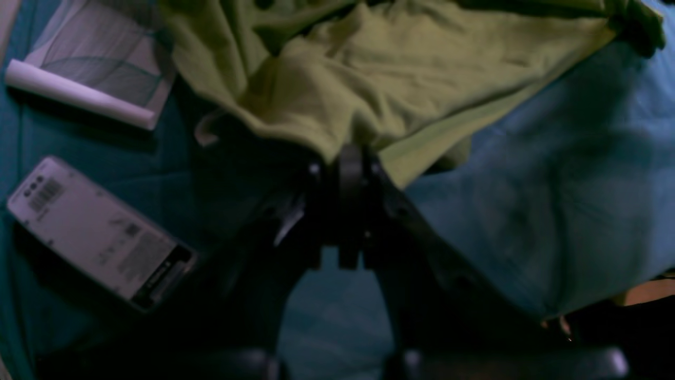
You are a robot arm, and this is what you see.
camera depth of pixel (16, 343) - 0.185 metres
pixel (96, 218) to pixel (541, 128) straight line - 0.394 metres
pixel (587, 282) depth estimate - 0.268 metres
camera range to pixel (537, 273) - 0.262 metres
distance from pixel (16, 343) to pixel (537, 273) - 0.405 metres
